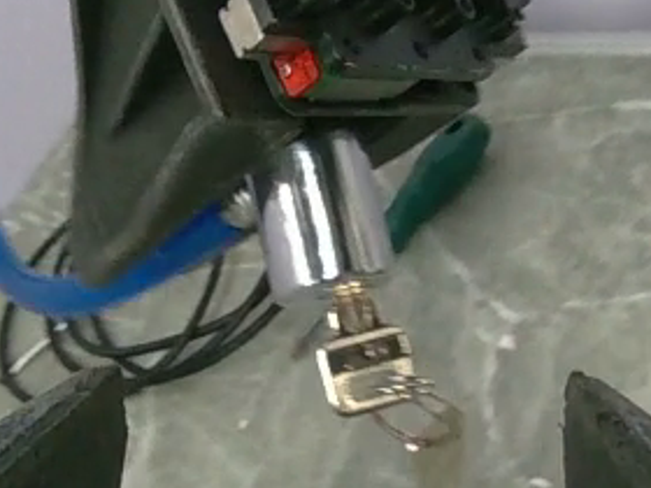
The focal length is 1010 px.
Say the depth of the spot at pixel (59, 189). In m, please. 0.692 meters
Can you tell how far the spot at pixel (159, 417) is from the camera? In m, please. 0.520 meters
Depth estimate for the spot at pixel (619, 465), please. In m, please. 0.109 meters
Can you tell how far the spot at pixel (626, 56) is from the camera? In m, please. 0.557 meters
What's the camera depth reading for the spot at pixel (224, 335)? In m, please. 0.520 meters
